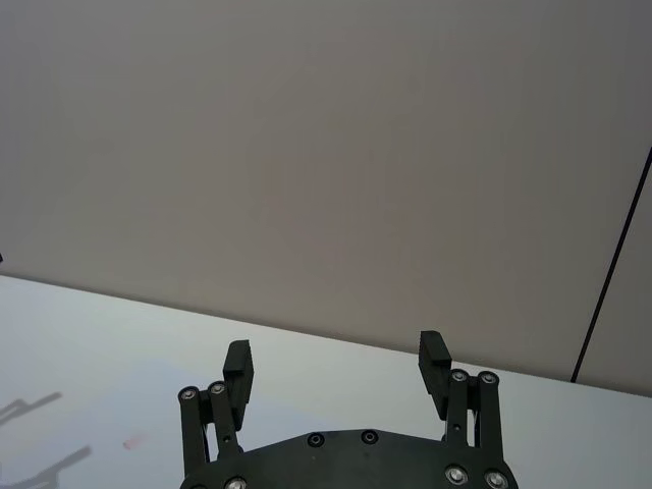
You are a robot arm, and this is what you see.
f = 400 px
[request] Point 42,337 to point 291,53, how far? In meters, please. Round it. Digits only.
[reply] 0.42
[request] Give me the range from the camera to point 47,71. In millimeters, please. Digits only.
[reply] 453
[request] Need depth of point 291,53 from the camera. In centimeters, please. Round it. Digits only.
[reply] 37
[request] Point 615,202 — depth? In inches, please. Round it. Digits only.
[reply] 13
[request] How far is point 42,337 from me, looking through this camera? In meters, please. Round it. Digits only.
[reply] 0.46
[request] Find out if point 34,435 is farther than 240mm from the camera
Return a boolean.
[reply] True
